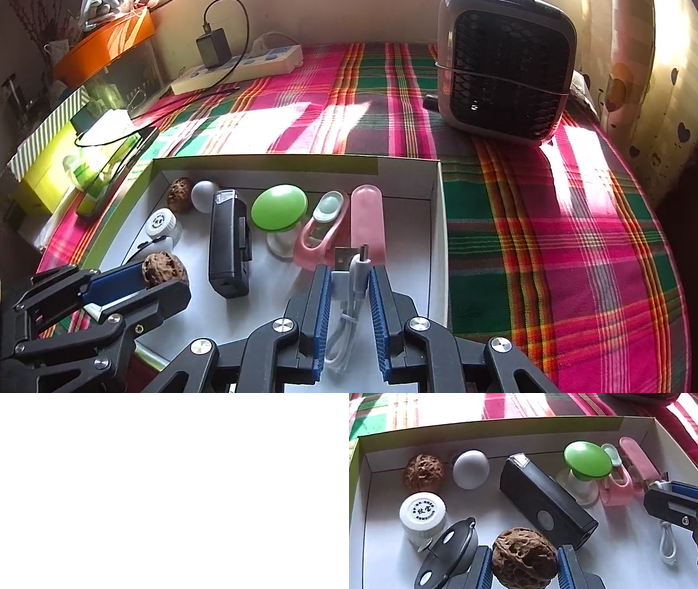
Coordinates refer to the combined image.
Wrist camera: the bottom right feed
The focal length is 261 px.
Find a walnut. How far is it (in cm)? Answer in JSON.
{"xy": [524, 566], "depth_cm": 10.5}
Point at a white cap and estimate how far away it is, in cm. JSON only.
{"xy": [422, 510], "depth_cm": 13.6}
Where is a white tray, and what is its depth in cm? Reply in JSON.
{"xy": [355, 520], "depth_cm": 12.8}
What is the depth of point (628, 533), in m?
0.169
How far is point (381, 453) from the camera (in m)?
0.160
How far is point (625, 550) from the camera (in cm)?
16.0
